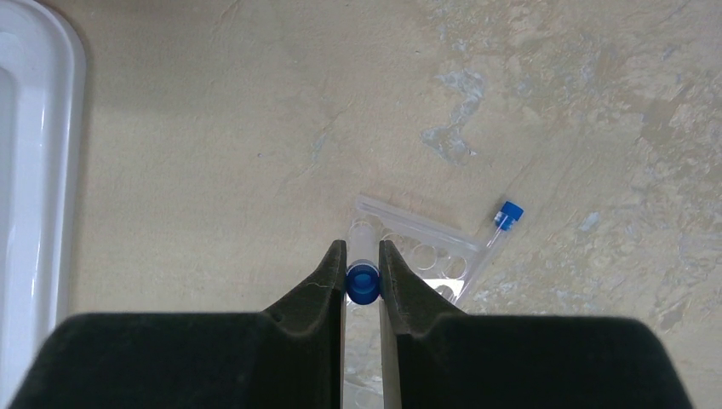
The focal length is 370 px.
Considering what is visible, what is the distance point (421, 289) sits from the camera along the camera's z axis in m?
0.09

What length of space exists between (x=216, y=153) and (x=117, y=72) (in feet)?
0.24

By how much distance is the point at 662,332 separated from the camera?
0.26 meters

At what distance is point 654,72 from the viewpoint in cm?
23.5

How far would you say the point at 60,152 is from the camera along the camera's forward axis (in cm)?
21.7

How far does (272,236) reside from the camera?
0.786ft

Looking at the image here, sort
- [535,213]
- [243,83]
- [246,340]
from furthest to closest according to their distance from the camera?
[535,213]
[243,83]
[246,340]

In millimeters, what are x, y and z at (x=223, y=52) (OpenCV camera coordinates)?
(-87, -95, 222)

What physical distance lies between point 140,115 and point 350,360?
20.7 centimetres

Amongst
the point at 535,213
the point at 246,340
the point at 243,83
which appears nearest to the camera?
the point at 246,340

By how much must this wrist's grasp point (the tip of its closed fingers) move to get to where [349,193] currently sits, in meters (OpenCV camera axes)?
(-0.010, -0.026, 0.088)

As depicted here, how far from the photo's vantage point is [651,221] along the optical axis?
250mm

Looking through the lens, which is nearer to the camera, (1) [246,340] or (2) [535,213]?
(1) [246,340]

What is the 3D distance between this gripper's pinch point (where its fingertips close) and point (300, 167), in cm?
10.3

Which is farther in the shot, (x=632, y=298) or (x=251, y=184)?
(x=632, y=298)

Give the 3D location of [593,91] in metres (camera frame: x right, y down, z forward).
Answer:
(0.145, -0.076, 0.235)

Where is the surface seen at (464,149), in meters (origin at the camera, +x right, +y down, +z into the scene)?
(0.062, -0.039, 0.237)

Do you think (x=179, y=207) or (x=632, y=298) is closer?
(x=179, y=207)

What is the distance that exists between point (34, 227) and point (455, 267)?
0.861ft

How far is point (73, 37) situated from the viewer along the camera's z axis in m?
0.21

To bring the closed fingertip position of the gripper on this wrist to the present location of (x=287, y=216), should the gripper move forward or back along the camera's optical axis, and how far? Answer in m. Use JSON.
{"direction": "forward", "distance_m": 0.088}

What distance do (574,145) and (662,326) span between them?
14.9 cm

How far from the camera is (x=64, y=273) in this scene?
0.23 metres

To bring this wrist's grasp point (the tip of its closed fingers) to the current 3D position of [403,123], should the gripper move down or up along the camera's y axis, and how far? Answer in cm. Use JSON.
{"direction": "up", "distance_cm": 7.0}

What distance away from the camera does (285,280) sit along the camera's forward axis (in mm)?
244

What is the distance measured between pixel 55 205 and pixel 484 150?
0.876 feet

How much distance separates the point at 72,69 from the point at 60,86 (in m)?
0.01
